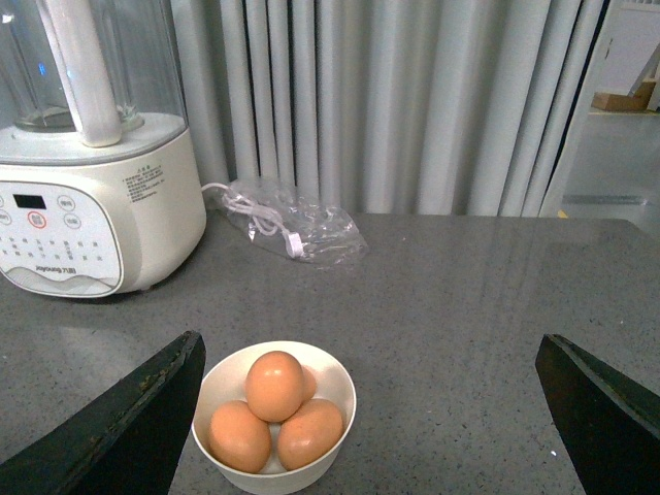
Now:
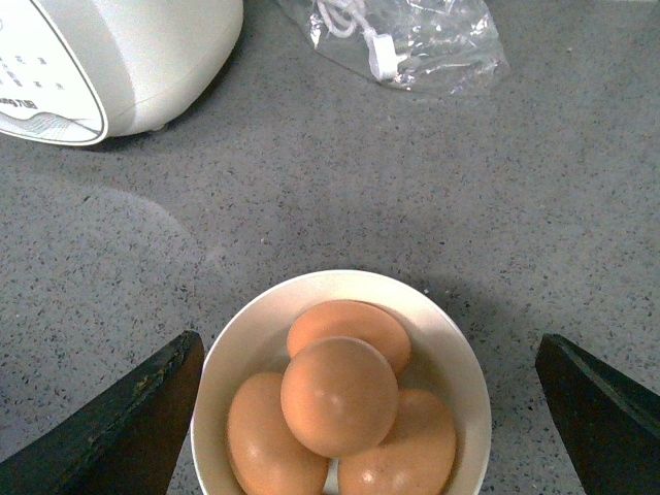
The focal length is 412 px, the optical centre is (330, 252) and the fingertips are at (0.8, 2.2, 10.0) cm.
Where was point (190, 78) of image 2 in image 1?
[174, 256]
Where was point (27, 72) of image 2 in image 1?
[81, 251]
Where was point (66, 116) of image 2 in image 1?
[95, 276]
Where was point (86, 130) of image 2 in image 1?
[104, 286]
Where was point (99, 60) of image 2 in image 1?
[128, 242]
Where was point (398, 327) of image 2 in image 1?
[308, 371]
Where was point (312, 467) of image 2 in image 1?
[263, 440]
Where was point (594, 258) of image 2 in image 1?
[421, 340]
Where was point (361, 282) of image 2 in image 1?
[286, 347]
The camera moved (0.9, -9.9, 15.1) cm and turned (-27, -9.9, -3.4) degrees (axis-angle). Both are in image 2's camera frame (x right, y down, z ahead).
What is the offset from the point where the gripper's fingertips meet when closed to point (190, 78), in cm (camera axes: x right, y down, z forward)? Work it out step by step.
In image 1: (174, 256)
Lens distortion: small
With the camera's turn undone = (174, 256) rotated by (27, 9.9, 3.4) degrees = (245, 44)
Shift in x = 245 - 190 = 55 px
Pixels from centre = 245 - 330 = -85 px
Depth = (focal length · move right - pixels from centre · move ahead) / shift = (412 · 0.9 - (-85) · 15.1) / 55 = (370.8 - (-1283.5)) / 55 = 1654.3 / 55 = 30.1 cm
Right of the camera ≈ -10.3 cm
Down from the camera ≈ -12.8 cm
From the fingertips = (right, down, depth) - fingertips = (-10.3, -12.8, 30.1) - (0.8, 2.2, 10.0) = (-11.1, -15.0, 20.1) cm
Is that point where the fingertips would close? no
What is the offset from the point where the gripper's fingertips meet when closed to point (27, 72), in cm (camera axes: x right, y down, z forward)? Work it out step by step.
In image 1: (81, 251)
Lens distortion: small
With the camera's turn undone = (81, 251) rotated by (27, 9.9, 3.4) degrees = (153, 36)
Shift in x = 153 - 27 = 126 px
Pixels from centre = 153 - 330 = -177 px
Depth = (focal length · move right - pixels from centre · move ahead) / shift = (412 · 0.9 - (-177) · 15.1) / 126 = (370.8 - (-2672.7)) / 126 = 3043.5 / 126 = 24.2 cm
Right of the camera ≈ -18.1 cm
Down from the camera ≈ -10.7 cm
From the fingertips = (right, down, depth) - fingertips = (-18.1, -10.7, 24.2) - (0.8, 2.2, 10.0) = (-18.9, -12.9, 14.2) cm
Is that point where the fingertips would close? no
